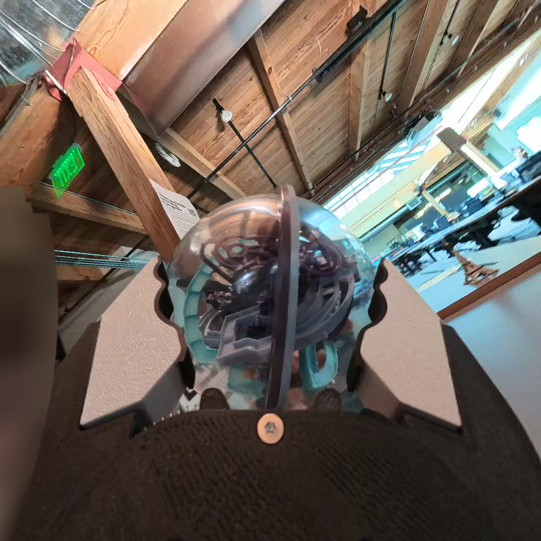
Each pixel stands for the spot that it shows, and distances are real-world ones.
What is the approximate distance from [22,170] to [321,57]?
3343mm

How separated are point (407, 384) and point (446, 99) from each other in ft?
23.106

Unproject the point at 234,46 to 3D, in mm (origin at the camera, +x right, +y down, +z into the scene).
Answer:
(-199, -1223, 1238)

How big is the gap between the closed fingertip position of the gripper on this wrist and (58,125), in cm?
216.6

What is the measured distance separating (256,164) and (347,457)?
424.3 centimetres

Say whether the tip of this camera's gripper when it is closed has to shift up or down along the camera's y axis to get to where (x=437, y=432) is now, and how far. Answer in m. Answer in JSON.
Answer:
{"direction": "down", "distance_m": 0.052}

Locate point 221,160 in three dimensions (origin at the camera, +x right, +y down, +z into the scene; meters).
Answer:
(-0.722, -1.624, 3.351)

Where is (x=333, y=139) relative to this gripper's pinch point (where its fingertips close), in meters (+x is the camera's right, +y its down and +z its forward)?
(1.258, -2.617, 4.401)

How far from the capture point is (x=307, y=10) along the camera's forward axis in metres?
2.332

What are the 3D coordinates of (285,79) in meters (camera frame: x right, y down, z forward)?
(0.181, -2.387, 2.839)

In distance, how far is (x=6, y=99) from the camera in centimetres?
151.5

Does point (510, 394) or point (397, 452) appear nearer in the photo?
point (397, 452)

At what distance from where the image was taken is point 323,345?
117 millimetres

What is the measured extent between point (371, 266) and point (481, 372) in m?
0.076

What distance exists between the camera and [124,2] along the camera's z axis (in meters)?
1.238

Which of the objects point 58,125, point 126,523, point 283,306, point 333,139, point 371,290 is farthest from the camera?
point 333,139

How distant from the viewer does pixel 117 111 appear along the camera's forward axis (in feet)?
4.335

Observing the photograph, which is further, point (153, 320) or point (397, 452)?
point (153, 320)

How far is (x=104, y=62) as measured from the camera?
4.532 feet

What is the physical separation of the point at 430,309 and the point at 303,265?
0.057 m

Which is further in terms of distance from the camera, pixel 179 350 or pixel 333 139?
pixel 333 139

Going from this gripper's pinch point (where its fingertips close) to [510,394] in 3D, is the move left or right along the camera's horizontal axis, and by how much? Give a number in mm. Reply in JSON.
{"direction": "right", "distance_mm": 367}

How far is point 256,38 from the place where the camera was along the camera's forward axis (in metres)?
2.017

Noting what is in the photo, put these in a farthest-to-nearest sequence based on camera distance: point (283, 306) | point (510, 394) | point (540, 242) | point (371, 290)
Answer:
point (540, 242)
point (510, 394)
point (371, 290)
point (283, 306)

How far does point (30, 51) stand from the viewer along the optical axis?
1037mm

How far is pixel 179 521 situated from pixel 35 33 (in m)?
1.781

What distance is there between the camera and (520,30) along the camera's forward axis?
439.3 cm
